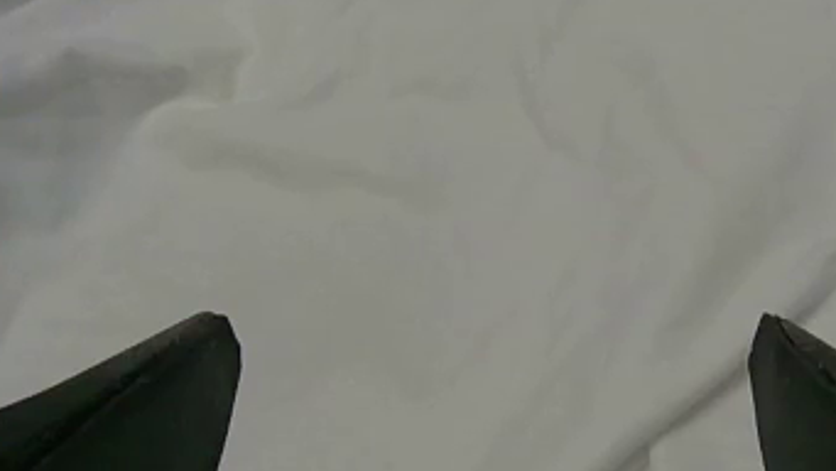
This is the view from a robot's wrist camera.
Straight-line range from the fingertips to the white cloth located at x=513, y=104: 0.259 meters.
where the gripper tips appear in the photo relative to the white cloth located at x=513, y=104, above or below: Below.
